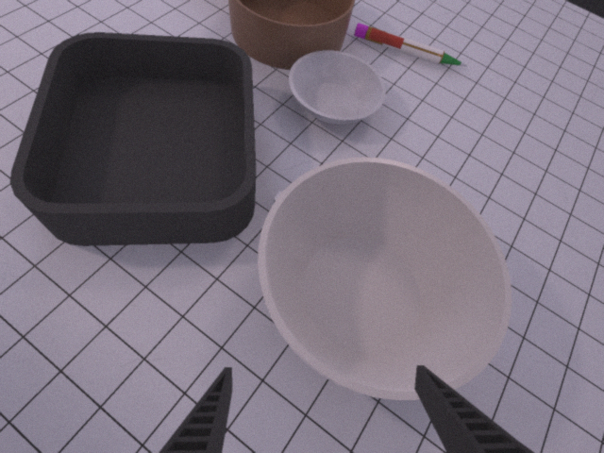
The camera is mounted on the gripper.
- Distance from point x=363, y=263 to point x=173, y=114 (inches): 9.2
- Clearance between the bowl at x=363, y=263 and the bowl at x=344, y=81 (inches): 3.3
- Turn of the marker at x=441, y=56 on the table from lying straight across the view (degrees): 19
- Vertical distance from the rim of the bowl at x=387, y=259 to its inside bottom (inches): 2.6
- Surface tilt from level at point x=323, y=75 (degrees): 47
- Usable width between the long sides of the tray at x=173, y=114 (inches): 6.3
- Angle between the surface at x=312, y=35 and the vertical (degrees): 1
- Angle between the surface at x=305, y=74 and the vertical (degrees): 38
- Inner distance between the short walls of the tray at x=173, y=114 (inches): 7.1
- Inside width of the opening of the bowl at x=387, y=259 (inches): 6.5
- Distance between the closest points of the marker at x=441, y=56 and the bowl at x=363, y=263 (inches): 9.5
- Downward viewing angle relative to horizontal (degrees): 60
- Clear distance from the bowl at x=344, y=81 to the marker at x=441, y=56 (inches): 2.9
